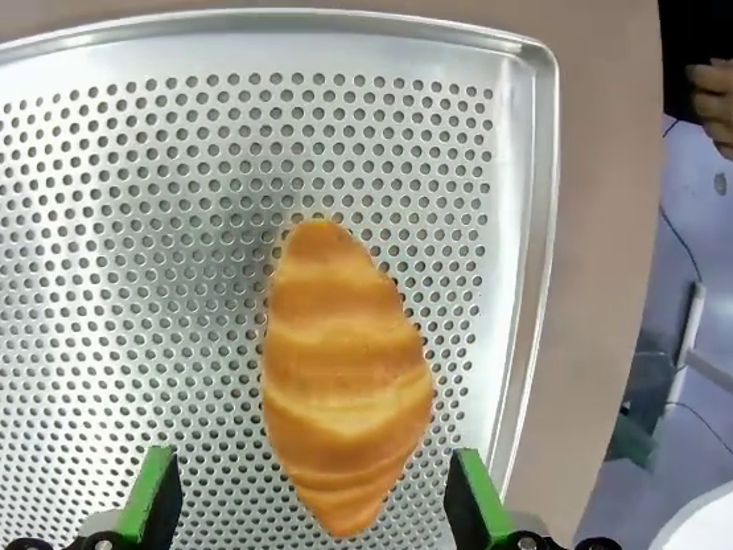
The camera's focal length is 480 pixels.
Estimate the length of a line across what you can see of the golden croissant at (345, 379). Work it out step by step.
Actual size ≈ 6.6 cm
Opposite edges: (262, 379), (432, 379)
Size in pixels = 432 − 262 = 170 px
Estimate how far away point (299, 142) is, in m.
0.18
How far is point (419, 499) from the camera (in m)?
0.24
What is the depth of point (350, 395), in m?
0.16
